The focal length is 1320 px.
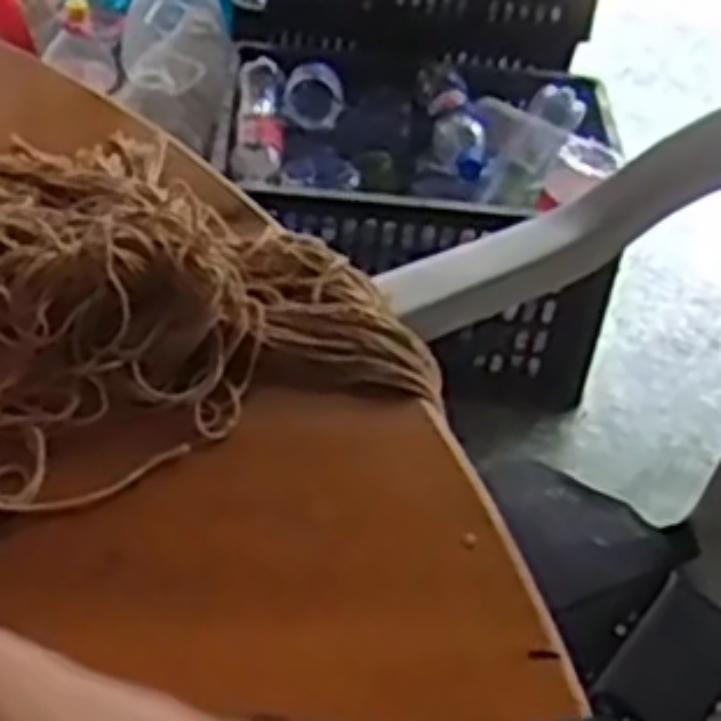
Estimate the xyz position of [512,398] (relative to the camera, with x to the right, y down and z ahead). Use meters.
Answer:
(0.188, 0.047, 1.658)

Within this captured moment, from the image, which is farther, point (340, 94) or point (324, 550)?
point (340, 94)

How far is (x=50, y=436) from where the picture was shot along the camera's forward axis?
49.8 cm

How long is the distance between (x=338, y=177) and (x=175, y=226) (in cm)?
106.7

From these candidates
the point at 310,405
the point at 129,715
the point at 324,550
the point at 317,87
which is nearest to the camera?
the point at 129,715

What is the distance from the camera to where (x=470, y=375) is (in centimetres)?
165.5

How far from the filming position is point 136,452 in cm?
50.1

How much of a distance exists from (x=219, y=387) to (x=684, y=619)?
0.542 m

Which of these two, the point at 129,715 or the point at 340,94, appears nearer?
the point at 129,715

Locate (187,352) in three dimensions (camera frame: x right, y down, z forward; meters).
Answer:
(-0.070, -0.003, 0.529)

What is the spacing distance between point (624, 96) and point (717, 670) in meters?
1.512

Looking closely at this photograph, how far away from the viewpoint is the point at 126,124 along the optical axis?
0.672 meters

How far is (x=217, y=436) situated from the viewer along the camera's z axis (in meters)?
0.513

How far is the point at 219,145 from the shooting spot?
155.0 centimetres

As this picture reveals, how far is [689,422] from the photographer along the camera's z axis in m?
1.679

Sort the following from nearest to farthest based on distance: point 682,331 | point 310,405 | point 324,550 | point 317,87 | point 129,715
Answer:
point 129,715 < point 324,550 < point 310,405 < point 317,87 < point 682,331

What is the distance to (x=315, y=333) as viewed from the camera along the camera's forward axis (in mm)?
550

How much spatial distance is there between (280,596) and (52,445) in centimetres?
10.6

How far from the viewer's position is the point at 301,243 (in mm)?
593

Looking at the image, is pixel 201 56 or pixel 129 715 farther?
pixel 201 56

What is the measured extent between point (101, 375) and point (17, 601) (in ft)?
0.344

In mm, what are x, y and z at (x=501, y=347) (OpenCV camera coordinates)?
(173, -16, 1651)

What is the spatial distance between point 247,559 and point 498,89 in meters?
1.309
